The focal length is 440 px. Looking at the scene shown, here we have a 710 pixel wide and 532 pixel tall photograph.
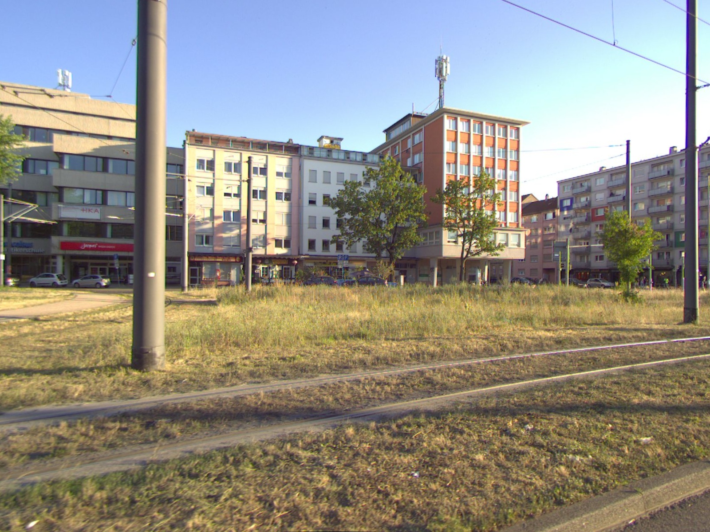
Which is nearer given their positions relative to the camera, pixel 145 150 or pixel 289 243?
pixel 145 150

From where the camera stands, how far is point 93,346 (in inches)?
323

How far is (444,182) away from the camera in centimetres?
5231

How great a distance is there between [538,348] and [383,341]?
9.82 ft

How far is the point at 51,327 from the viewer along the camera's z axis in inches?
409

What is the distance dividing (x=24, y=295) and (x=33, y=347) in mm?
15495

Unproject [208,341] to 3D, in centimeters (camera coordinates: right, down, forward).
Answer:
(-303, 150, 891)

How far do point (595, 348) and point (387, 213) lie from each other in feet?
140

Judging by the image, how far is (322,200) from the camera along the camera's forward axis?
6228 cm

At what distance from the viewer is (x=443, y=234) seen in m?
57.4

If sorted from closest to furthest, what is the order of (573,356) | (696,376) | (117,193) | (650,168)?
(696,376)
(573,356)
(117,193)
(650,168)

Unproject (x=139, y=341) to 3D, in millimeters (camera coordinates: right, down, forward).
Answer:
(-3042, 1025, 6036)

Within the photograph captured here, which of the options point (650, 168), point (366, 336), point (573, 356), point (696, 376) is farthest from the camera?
point (650, 168)

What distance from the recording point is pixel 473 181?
53350 mm

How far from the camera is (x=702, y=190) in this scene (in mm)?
69287

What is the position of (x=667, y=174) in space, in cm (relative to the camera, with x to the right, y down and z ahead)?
(5081, -1442, 7354)

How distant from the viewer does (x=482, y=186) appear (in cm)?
5154

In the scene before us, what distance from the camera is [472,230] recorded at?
164ft

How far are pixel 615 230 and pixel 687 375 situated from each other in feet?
63.3

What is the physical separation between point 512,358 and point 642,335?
5248 millimetres

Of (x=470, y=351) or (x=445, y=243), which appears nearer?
(x=470, y=351)

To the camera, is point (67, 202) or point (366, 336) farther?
point (67, 202)

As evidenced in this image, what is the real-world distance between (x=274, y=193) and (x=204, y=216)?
1158 cm
